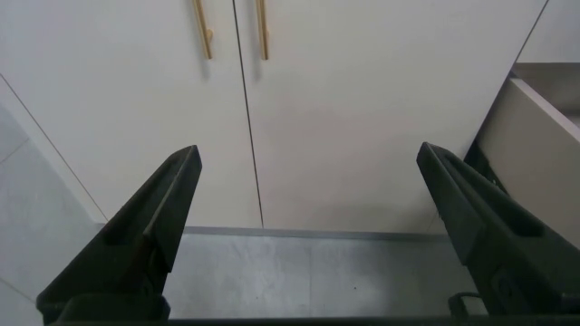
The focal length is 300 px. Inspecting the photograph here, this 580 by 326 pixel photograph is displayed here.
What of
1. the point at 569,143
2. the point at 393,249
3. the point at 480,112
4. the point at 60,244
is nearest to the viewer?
the point at 569,143

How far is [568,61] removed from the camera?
374mm

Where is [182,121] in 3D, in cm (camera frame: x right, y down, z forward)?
(-16.8, -7.0, 45.9)

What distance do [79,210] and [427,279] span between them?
30.52 inches

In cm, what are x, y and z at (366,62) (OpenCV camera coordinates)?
(10.0, -13.6, 38.5)

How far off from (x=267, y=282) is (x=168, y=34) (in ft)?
1.720

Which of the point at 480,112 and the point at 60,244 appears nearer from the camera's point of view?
the point at 480,112

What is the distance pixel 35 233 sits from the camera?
521mm

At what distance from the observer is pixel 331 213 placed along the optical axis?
592 mm

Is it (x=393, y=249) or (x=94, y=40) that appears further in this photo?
(x=393, y=249)

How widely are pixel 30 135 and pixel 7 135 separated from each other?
32 millimetres

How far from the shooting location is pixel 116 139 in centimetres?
49.2

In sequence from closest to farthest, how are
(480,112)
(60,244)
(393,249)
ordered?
(480,112)
(60,244)
(393,249)

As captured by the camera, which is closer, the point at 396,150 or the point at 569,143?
the point at 569,143

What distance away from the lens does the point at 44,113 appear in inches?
18.24

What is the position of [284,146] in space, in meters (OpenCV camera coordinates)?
(-0.010, -0.033, 0.482)

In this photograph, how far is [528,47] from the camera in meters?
0.364

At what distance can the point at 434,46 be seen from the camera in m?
0.367

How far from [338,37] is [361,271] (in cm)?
51.4

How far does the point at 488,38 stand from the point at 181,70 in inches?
15.59

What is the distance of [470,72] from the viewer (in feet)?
1.276

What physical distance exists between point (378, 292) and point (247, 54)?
55.3cm

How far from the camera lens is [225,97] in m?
0.427
